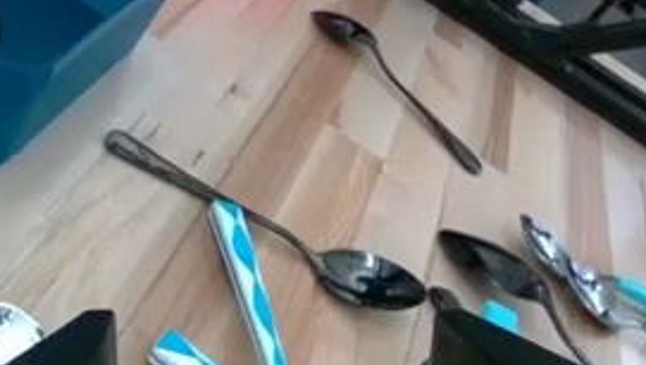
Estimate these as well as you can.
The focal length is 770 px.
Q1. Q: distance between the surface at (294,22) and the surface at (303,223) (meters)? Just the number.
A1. 0.208

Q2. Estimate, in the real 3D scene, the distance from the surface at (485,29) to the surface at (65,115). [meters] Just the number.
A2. 0.484

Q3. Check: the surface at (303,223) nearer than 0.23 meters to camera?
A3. nope

